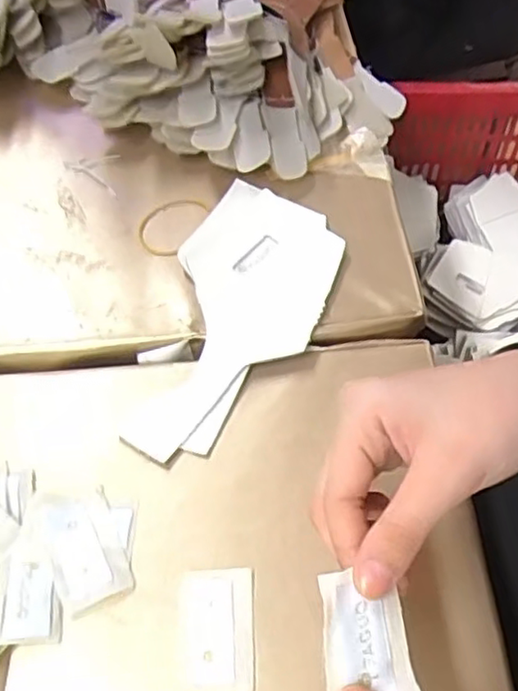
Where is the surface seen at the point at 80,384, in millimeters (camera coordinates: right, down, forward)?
(-103, 23, 379)

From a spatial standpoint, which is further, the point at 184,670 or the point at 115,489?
the point at 115,489

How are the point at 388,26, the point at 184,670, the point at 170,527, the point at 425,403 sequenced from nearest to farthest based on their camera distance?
the point at 425,403, the point at 184,670, the point at 170,527, the point at 388,26

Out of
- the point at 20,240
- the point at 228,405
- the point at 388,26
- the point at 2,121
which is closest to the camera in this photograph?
the point at 228,405

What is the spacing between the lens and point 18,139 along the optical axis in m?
0.48

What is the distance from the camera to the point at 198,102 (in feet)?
1.41

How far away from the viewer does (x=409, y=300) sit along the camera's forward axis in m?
0.40

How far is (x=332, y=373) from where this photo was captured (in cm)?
37.5

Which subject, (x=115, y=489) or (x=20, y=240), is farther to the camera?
(x=20, y=240)

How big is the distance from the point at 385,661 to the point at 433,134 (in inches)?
28.38

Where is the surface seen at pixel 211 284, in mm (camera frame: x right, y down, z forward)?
(-29, -37, 399)

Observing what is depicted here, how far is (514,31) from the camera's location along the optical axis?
2.886 feet

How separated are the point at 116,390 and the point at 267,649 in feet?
0.53

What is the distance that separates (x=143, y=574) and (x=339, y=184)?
0.921ft

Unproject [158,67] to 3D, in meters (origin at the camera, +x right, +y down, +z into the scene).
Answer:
(-0.066, -0.183, 0.441)

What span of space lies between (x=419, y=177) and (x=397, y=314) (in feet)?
1.69

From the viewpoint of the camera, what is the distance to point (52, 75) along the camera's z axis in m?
0.48

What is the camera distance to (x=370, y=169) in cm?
45.1

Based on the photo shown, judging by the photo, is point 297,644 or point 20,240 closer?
point 297,644

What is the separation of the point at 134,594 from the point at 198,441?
0.275ft

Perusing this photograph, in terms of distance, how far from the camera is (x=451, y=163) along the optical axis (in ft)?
2.79

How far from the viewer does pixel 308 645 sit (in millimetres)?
302

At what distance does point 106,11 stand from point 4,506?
14.22 inches
